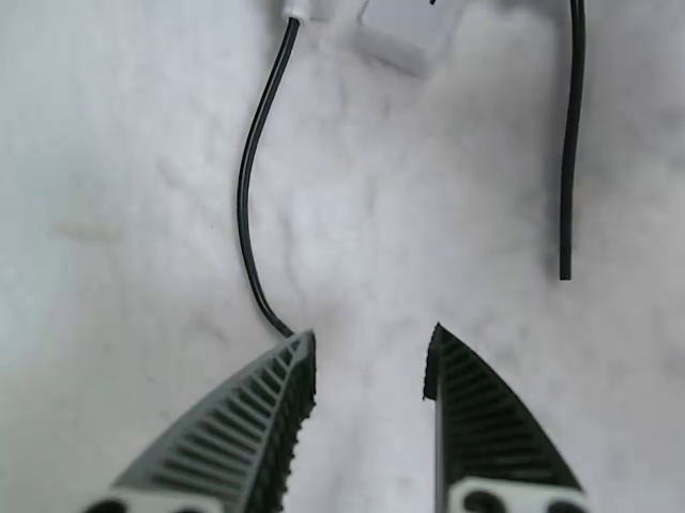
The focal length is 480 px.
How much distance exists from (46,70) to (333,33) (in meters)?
0.124

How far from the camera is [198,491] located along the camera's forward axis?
7.7cm

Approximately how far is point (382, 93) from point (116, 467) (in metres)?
0.172

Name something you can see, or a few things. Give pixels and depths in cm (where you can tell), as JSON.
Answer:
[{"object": "black cable", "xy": [244, 181]}, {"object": "table", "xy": [108, 159], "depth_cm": 19.6}]

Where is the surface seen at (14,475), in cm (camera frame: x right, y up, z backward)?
(-13.0, -8.6, -18.9)

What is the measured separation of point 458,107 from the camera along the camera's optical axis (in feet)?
0.569

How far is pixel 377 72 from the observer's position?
0.180 meters

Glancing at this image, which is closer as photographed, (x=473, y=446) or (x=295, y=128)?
(x=473, y=446)

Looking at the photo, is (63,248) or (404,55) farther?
(63,248)

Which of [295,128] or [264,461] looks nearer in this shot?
[264,461]

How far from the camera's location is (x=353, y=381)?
0.171m

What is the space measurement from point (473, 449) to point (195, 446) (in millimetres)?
49

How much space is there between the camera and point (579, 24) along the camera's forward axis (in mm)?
164

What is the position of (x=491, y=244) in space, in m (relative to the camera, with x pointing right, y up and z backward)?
(0.051, 0.005, -0.167)

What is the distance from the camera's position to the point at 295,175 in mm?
181

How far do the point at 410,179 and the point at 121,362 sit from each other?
5.10 inches

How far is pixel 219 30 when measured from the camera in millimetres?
193

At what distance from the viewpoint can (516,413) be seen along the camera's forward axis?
9.2 cm
